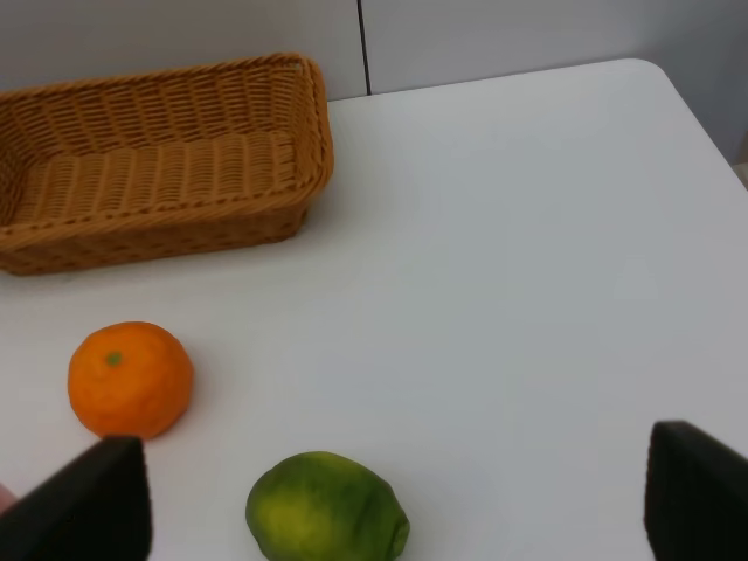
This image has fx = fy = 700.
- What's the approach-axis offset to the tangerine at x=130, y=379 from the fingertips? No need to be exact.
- 10 in
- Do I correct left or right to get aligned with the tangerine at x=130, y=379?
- Left
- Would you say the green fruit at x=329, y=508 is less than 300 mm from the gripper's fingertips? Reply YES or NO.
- YES
